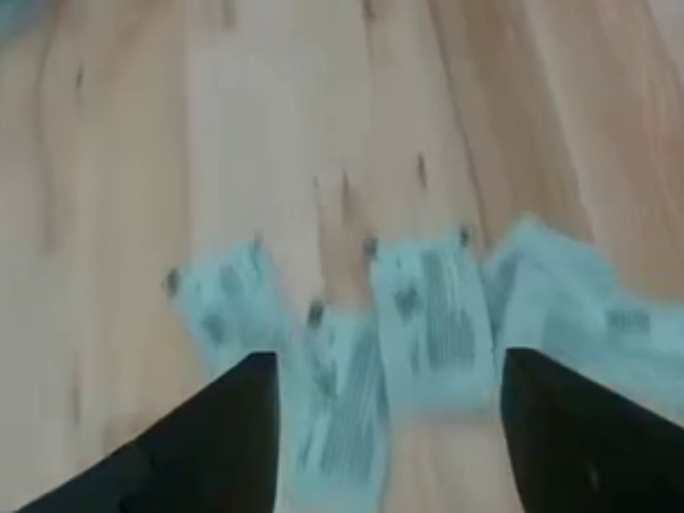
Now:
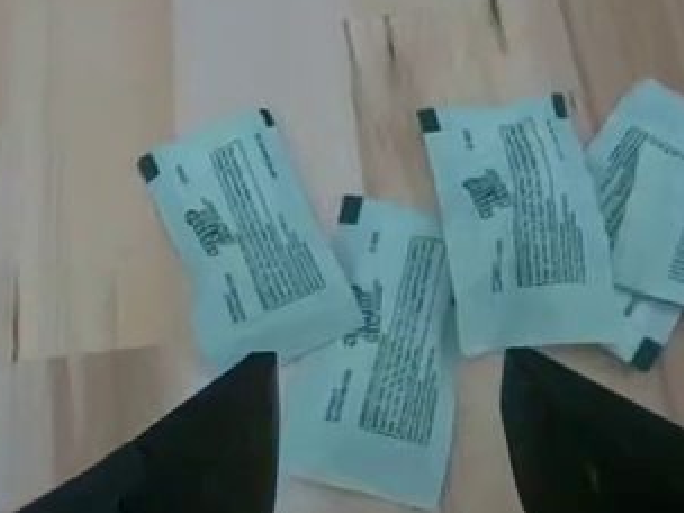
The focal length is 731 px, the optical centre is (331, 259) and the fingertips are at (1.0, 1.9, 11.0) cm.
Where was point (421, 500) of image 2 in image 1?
out of view
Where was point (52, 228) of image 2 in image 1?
[103, 327]
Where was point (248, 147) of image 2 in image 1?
[246, 268]
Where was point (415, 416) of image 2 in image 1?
[359, 465]
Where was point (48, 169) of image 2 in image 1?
[99, 285]
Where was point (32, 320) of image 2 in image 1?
[89, 393]
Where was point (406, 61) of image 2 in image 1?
[356, 205]
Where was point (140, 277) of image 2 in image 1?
[166, 362]
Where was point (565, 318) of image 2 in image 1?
[461, 392]
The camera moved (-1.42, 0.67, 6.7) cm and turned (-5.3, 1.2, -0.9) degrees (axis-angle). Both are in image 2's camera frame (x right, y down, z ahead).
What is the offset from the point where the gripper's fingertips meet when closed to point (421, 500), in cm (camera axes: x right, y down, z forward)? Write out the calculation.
Match in image 1: out of view, so can't triangulate
Estimated depth ≈ 14.0 cm
Right of the camera = (x - centre x) * depth / focal length = (421 - 331) * 14.0 / 731 = 1.7 cm
Down from the camera = (y - centre y) * depth / focal length = (500 - 259) * 14.0 / 731 = 4.6 cm
Offset = (right, down, depth) - fingertips = (1.7, 4.6, 14.0) - (1.0, 1.9, 11.0) = (0.7, 2.7, 3.0) cm
If I closed now, would that point be between the fingertips? no
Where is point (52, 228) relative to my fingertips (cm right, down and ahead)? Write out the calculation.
Match in image 1: (103, 327)
Lens distortion: small
Corrected for the turn = (103, 327) rotated by (5.3, -1.2, 0.9) degrees = (87, 256)
Disparity in x = 87 - 52 = 35 px
Pixels from centre = 87 - 331 = -244 px
Depth = (focal length * move right - pixels from centre * move ahead) / disparity = (731 * (-1.42) - (-244) * 6.7) / 35 = (-1038.02 - (-1634.8)) / 35 = 596.78 / 35 = 17.1 cm
Right of the camera = (x - centre x) * depth / focal length = (52 - 331) * 17.1 / 731 = -6.5 cm
Down from the camera = (y - centre y) * depth / focal length = (228 - 259) * 17.1 / 731 = -0.7 cm
Offset = (right, down, depth) - fingertips = (-6.5, -0.7, 17.1) - (1.0, 1.9, 11.0) = (-7.5, -2.6, 6.1) cm
If I closed now, would that point be between the fingertips? no
